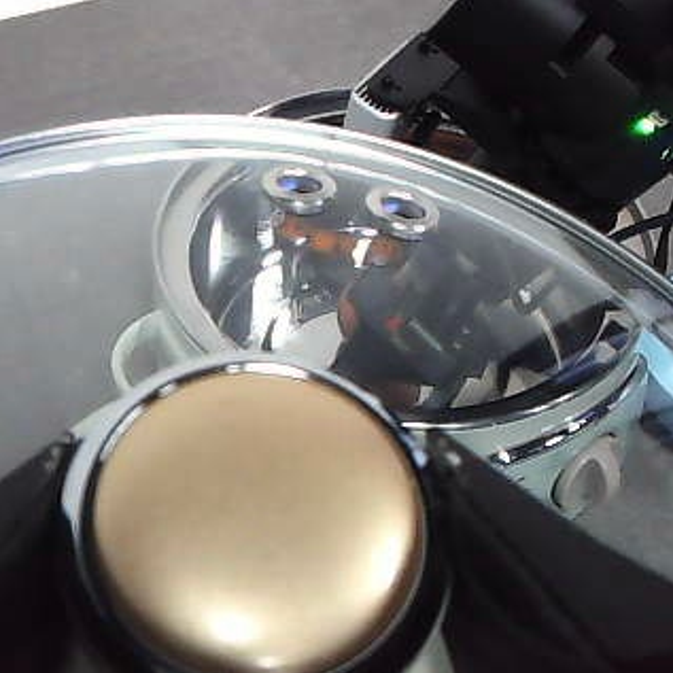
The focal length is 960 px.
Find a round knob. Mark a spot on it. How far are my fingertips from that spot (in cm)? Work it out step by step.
Where the fingertips would meet: pixel (250, 461), depth ≈ 13.3 cm
Round knob: pixel (257, 514), depth ≈ 10.5 cm
Forward = object depth − fingertip depth = 10.5 − 13.3 = -2.8 cm
Right of the fingertips ≈ 0.1 cm
Down from the fingertips ≈ 0.0 cm
Straight-line distance = √(forward² + right² + down²) = √((-2.8)² + 0.1² + 0.0²) = 2.8 cm
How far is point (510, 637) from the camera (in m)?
0.093
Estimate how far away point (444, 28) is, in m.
0.360
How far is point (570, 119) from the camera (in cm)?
35.5
